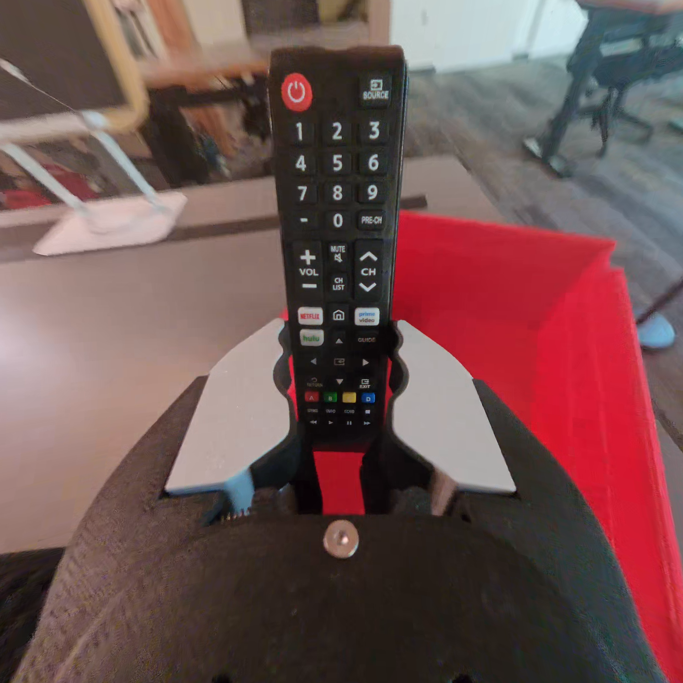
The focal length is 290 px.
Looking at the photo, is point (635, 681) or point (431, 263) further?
point (431, 263)

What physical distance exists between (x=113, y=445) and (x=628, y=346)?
0.408 m

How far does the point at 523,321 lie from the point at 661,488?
200 millimetres

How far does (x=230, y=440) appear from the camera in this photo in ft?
0.235

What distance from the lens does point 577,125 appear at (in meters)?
2.231

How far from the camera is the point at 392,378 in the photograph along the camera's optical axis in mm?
107

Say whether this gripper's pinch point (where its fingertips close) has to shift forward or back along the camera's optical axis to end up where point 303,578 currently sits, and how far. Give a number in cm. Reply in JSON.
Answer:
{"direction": "back", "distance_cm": 9.9}

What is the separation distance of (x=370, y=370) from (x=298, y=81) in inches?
4.16

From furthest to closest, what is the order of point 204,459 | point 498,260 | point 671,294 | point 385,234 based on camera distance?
point 671,294 → point 498,260 → point 385,234 → point 204,459

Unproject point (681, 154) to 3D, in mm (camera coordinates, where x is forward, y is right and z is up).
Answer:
(1846, 2189, 1204)

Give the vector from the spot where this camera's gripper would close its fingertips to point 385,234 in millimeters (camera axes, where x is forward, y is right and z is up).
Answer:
(-38, 17, 32)

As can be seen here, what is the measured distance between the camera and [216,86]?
4.903ft

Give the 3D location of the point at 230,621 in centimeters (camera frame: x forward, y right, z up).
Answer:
(4.1, -1.6, -4.0)

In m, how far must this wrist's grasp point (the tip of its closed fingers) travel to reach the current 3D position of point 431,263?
0.186

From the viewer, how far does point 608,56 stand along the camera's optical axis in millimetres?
1669

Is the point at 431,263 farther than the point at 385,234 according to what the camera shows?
Yes

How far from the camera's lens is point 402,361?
0.327 ft

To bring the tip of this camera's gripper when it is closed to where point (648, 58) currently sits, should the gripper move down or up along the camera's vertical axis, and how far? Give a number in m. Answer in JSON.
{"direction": "up", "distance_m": 1.621}

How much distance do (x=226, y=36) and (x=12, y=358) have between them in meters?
5.514

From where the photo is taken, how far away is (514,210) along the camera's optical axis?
5.475ft

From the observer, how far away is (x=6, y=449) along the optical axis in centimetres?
27.7

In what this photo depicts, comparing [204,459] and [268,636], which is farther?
[204,459]

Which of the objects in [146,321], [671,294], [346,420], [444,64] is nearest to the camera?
[346,420]

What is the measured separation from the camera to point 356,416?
0.463 feet

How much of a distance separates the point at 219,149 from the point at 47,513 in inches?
110.30

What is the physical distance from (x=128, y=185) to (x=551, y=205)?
109.33 inches

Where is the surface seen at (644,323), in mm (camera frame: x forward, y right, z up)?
(1090, 1150, 67)
